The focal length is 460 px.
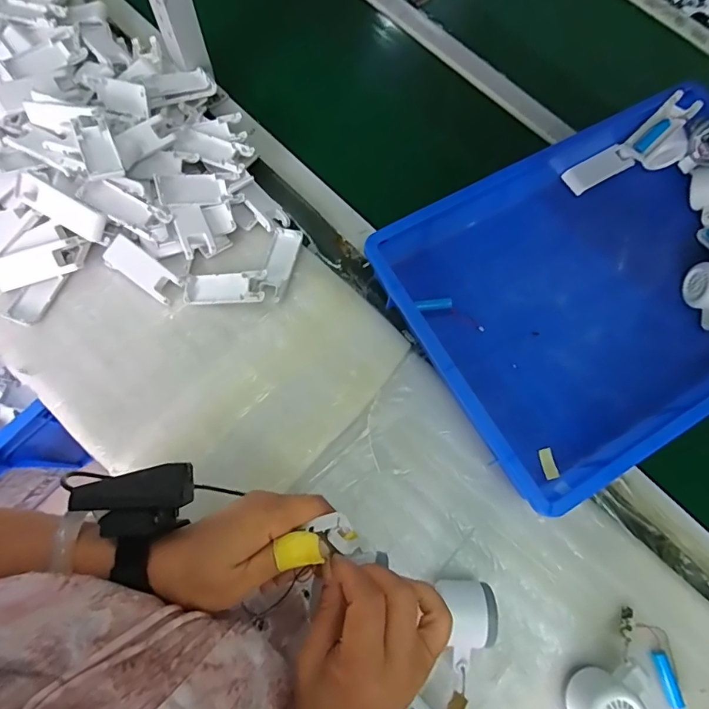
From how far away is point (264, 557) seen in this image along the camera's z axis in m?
0.29

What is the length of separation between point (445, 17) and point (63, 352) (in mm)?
807

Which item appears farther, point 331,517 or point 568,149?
point 568,149

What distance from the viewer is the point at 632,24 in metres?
0.80

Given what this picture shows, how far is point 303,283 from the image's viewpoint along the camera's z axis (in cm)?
59.1

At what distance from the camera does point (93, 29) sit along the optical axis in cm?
65.6

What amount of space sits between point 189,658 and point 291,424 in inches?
12.09

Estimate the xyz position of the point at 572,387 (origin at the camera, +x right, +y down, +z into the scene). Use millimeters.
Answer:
(272, 41, 580)

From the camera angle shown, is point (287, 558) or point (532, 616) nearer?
point (287, 558)

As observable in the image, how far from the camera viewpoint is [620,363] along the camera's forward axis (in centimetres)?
59.2

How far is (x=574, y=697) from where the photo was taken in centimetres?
44.7

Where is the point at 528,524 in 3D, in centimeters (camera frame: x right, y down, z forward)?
(19.7, 19.1, 52.4)

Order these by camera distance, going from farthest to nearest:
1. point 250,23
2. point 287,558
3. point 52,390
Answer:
point 250,23 > point 52,390 > point 287,558

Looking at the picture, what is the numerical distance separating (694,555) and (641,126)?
1.811 ft

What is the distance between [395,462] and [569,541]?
209 millimetres

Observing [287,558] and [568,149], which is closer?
[287,558]

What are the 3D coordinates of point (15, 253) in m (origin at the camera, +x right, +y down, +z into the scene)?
(-0.409, -0.122, 0.560)

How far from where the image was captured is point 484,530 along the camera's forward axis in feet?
1.71

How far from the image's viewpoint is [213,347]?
565 mm

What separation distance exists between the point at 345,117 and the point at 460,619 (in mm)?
954

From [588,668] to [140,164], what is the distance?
751mm

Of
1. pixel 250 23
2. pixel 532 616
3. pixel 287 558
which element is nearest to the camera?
pixel 287 558

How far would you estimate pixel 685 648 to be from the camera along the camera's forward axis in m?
0.49
